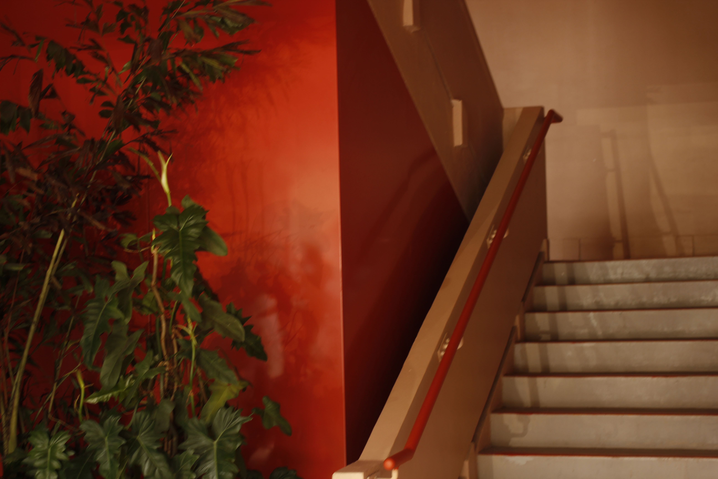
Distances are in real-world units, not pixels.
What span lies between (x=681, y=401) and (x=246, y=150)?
8.12 feet

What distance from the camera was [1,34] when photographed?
109 inches

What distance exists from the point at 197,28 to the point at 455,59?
2.12 metres

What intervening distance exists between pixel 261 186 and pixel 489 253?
3.68 feet

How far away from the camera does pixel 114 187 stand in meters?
2.46

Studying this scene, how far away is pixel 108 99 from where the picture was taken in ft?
9.18

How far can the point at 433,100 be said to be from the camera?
3.54 metres

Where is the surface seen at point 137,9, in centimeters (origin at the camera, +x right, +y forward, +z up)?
(-75, 218, 78)

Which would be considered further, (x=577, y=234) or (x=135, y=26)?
(x=577, y=234)

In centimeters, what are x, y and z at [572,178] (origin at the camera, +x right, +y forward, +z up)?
(229, 686, 65)

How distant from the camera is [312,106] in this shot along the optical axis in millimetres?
2541

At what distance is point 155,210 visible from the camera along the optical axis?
2.71 m

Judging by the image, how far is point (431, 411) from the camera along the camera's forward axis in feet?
7.72

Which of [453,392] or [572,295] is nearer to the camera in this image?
[453,392]

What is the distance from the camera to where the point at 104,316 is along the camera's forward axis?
80.0 inches

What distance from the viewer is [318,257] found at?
2.50 meters

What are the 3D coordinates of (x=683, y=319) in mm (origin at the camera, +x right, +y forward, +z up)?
(1892, 3729, -468)

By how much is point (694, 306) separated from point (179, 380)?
3.20 meters

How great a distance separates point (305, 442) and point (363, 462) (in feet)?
1.65

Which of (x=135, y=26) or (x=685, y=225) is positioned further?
(x=685, y=225)

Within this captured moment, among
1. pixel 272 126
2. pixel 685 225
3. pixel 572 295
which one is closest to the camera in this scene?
pixel 272 126

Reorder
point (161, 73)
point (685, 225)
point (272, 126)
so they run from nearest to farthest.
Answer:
point (161, 73), point (272, 126), point (685, 225)

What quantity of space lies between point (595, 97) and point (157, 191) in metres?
5.51
